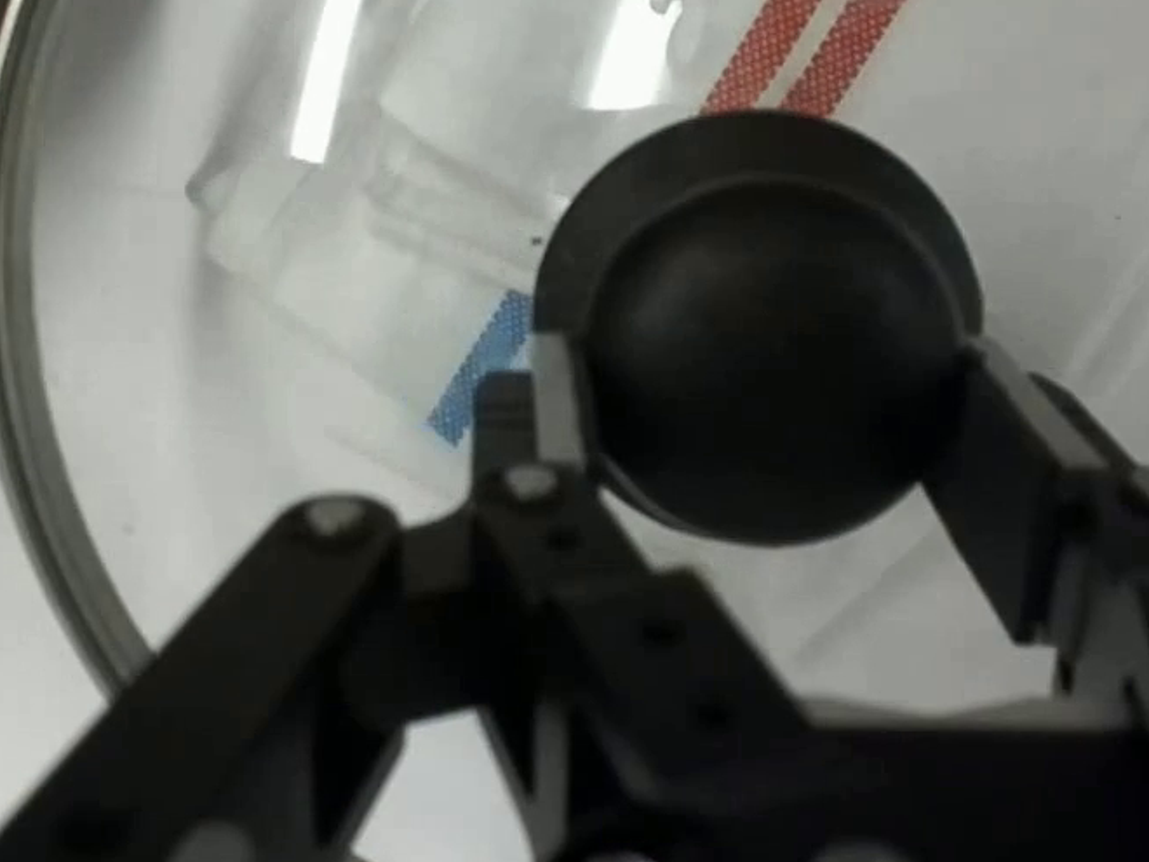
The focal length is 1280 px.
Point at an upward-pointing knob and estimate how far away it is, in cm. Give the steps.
Pixel: (780, 324)
Edges: (674, 126), (863, 523)
Apparent span = √((863 - 674)² + (523 - 126)²) = 440 px
Actual span ≈ 5.7 cm
Distance from the camera = focal length × actual span / apparent span = 1280 × 5.7 / 440 = 16.6 cm
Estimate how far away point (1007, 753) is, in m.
0.094
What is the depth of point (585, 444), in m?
0.136
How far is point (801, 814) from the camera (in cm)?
7.7
